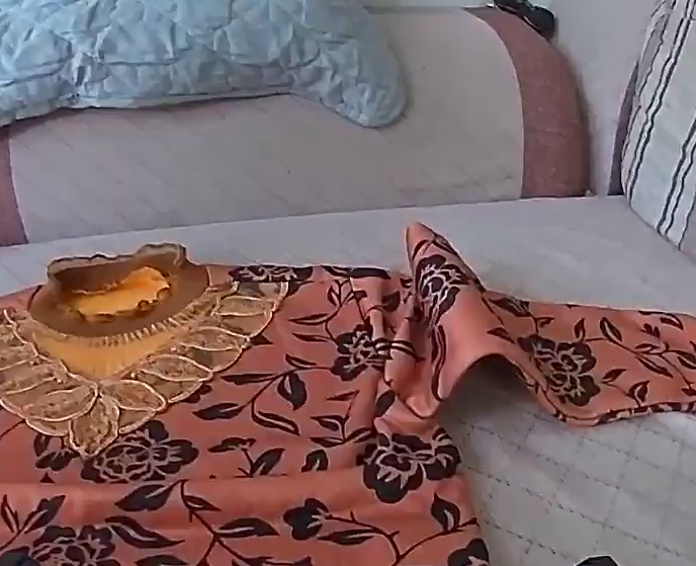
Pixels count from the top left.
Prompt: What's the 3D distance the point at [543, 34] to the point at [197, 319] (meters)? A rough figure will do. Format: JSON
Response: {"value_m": 0.73}

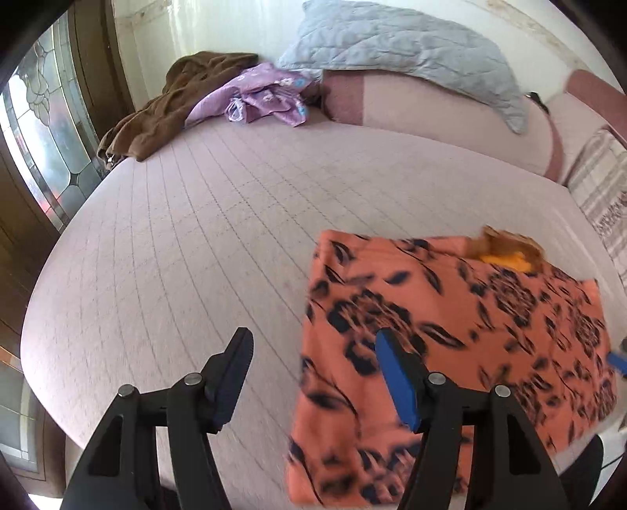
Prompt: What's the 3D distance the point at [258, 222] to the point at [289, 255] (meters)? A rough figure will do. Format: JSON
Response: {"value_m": 0.07}

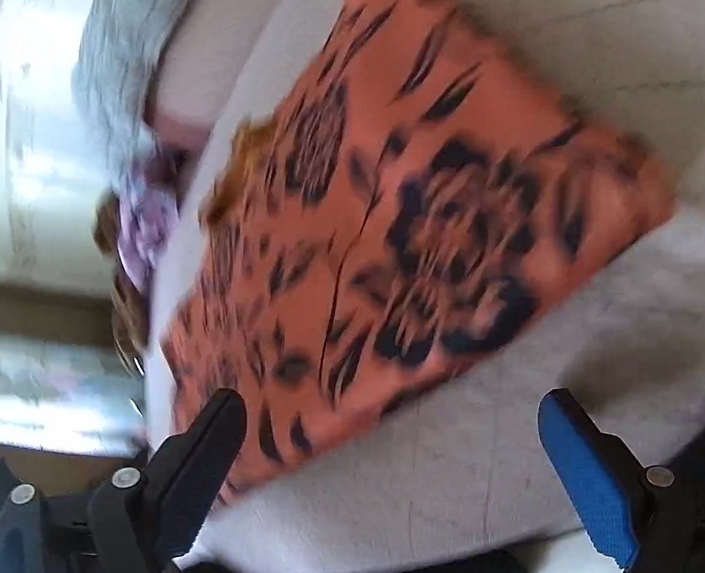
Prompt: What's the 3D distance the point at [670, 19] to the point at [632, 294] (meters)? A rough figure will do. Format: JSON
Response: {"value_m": 0.09}

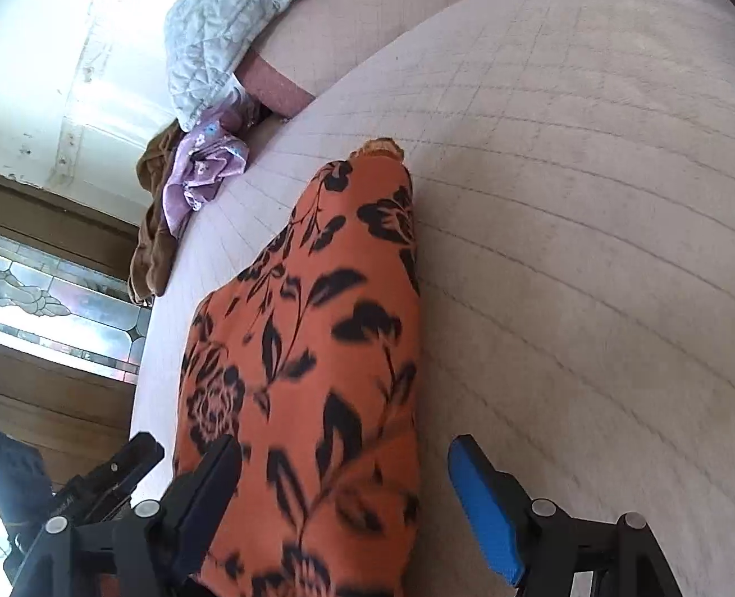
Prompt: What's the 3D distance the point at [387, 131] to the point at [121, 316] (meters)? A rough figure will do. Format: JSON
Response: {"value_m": 1.15}

